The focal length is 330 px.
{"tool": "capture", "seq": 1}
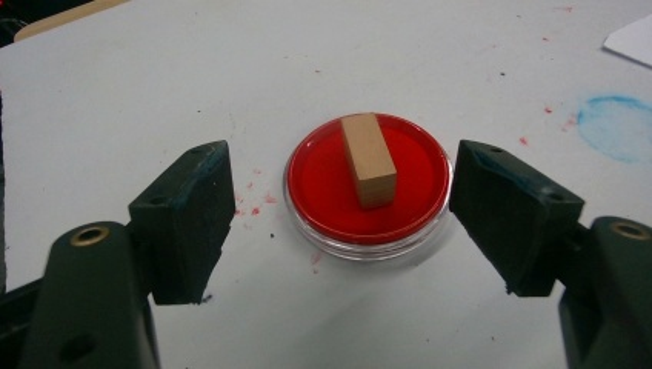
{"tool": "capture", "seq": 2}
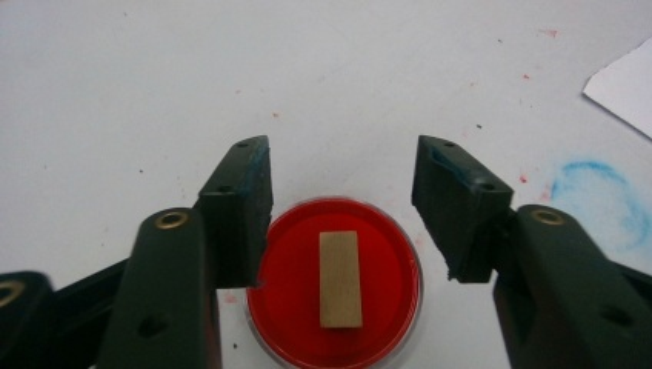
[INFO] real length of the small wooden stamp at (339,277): 1.4 inches
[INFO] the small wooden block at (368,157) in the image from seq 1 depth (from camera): 5.2 inches
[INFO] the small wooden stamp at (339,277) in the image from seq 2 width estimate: 0.6 inches
